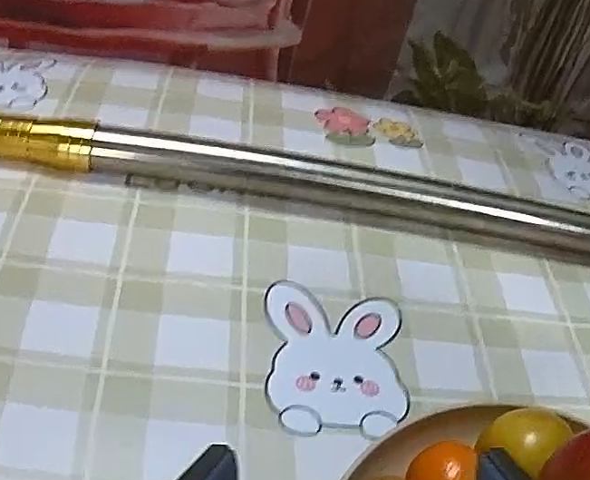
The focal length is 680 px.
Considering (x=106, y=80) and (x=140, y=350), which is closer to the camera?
(x=140, y=350)

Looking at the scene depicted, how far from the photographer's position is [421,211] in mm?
414

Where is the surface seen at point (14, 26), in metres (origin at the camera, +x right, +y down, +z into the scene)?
(-0.294, -0.226, 0.641)

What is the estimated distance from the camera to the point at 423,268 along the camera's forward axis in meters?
0.395

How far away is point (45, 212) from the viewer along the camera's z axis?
367mm

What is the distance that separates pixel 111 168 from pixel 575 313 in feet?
0.975

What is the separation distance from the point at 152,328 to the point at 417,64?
52.1 centimetres

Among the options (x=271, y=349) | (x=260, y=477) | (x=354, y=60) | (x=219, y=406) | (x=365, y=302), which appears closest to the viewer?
(x=260, y=477)

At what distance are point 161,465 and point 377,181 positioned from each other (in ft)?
0.718

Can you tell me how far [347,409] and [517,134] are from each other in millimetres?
343

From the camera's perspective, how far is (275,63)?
0.722 meters

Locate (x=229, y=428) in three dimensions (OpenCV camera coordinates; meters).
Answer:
(-0.030, 0.083, 0.291)

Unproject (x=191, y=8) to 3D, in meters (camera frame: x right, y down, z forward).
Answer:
(-0.108, -0.238, 0.662)

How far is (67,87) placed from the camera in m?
0.470

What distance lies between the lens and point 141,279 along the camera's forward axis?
346 millimetres

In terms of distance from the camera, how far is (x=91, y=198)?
0.384 metres

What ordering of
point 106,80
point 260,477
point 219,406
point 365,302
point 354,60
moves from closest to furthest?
point 260,477, point 219,406, point 365,302, point 106,80, point 354,60

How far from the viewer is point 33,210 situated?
367 millimetres

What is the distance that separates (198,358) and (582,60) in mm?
631

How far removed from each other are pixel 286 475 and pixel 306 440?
0.070 feet

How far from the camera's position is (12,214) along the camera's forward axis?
361mm

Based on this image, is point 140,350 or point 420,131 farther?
point 420,131

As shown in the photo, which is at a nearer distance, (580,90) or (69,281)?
(69,281)
